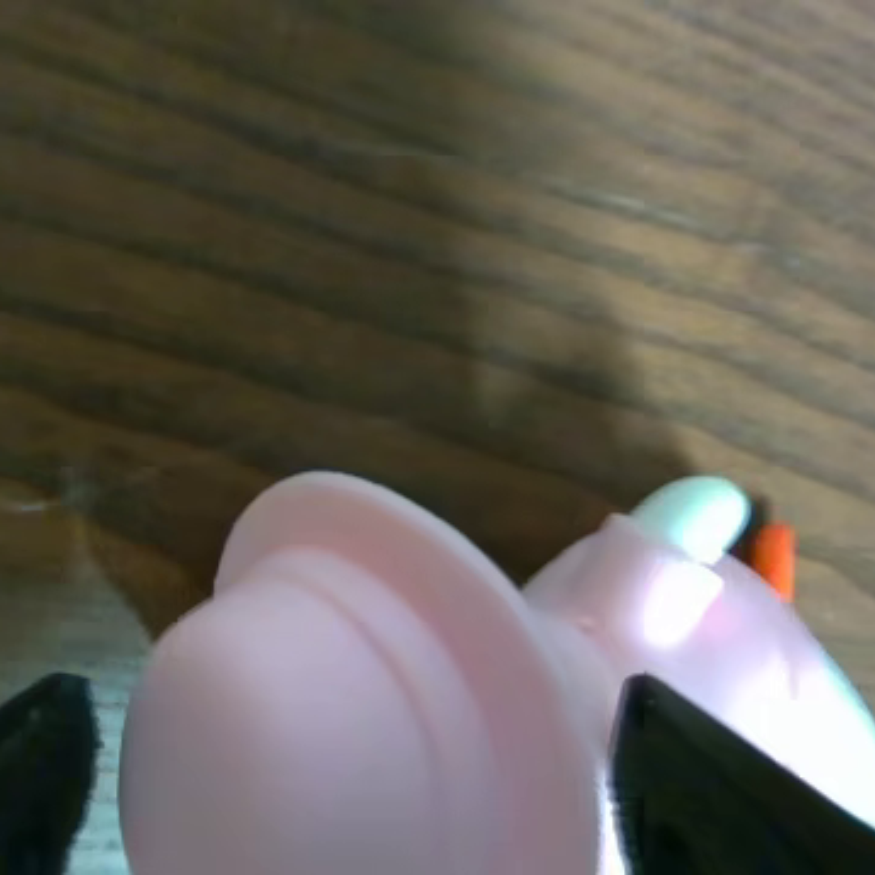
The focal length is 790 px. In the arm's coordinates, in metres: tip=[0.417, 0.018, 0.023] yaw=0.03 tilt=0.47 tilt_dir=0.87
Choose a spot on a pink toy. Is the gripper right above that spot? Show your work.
Pink toy: pixel (373, 706)
Going straight down, the gripper lands at: (329, 717)
Gap right in the image: about -0.003 m
Gap up in the image: about 0.012 m
Image right, in the arm's axes = (cos(yaw), sin(yaw)) = (cos(0.03), sin(0.03)) = (1.000, 0.030)
Image up, in the arm's axes = (-sin(yaw), cos(yaw)) = (-0.030, 1.000)
Move = gap right * image right + gap up * image up = -0.003 * (1.000, 0.030) + 0.012 * (-0.030, 1.000) = (-0.003, 0.012) m
Goal = tip + move = (0.417, 0.018) + (-0.003, 0.012) = (0.414, 0.030) m
Length of the move = sqrt((-0.003)^2 + 0.012^2) = 0.012 m
Lined up (within 0.02 m)? 0.012 < 0.02, so yes
